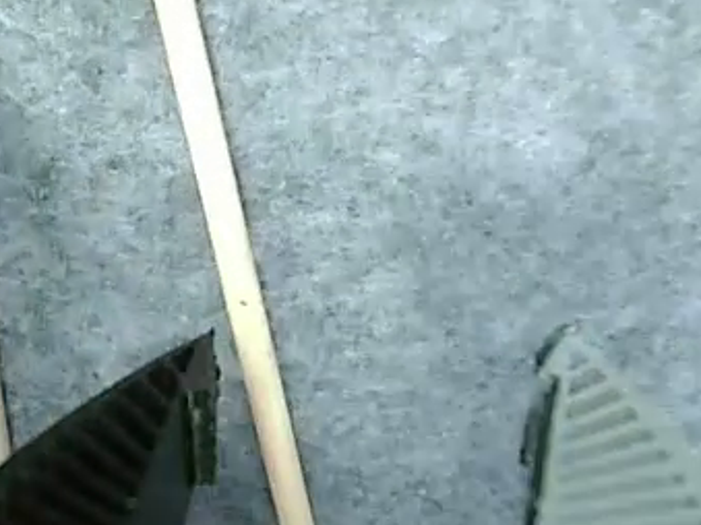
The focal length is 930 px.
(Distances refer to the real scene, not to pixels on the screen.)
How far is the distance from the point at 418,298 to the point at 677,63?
49 millimetres

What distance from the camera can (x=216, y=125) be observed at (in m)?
0.131

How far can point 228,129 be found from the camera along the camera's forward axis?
5.21 inches

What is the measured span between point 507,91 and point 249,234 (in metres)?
0.042

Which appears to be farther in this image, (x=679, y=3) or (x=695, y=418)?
(x=695, y=418)

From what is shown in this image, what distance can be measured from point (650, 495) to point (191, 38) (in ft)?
0.263

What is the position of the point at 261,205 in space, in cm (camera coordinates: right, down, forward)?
(-1.3, -0.8, 13.6)

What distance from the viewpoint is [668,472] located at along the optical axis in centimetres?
10.2

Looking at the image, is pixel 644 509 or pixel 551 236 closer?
pixel 644 509

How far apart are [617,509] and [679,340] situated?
5.8cm

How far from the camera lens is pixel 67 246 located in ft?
0.448

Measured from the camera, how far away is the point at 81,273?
0.453ft

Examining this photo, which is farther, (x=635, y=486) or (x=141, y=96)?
(x=141, y=96)

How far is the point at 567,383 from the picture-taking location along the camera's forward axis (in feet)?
0.388

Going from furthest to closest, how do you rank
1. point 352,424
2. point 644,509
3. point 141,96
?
point 352,424
point 141,96
point 644,509

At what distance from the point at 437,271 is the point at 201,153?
3.9 cm

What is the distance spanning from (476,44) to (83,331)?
72 millimetres

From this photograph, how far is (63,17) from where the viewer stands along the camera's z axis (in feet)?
0.411

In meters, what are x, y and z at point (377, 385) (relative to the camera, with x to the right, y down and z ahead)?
(0.004, 0.019, 0.148)

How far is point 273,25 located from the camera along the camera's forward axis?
12.8cm

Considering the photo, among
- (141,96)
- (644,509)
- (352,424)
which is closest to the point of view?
(644,509)

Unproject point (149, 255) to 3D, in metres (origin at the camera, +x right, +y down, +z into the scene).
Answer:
(-0.030, -0.001, 0.138)

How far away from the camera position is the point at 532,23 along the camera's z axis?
0.430 ft
